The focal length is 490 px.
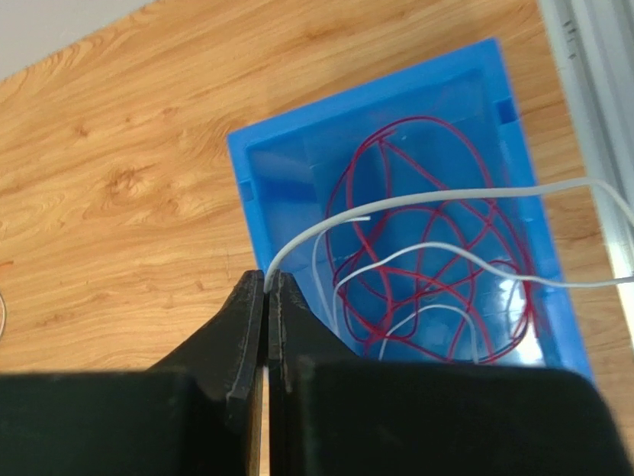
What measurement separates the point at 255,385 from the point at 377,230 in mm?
298

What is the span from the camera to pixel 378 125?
12.08 inches

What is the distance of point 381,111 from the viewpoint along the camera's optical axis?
0.918ft

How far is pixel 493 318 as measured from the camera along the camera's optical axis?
0.35 m

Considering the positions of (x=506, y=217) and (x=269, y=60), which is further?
(x=269, y=60)

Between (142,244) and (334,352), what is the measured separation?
15.46 inches

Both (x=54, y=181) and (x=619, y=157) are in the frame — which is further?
(x=54, y=181)

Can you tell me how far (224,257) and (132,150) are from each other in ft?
0.45

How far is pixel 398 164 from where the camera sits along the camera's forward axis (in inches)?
14.32

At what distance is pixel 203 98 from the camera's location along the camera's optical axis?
0.41 metres

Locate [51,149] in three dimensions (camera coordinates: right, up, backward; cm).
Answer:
(-26.9, 9.0, -47.0)

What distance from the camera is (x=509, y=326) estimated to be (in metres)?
0.35

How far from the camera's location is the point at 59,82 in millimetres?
463

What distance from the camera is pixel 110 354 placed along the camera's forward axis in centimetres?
45.9

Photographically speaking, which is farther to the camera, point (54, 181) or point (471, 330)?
point (54, 181)

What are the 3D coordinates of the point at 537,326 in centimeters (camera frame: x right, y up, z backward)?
(14.5, -5.8, -34.4)

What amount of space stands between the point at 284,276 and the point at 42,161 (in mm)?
444
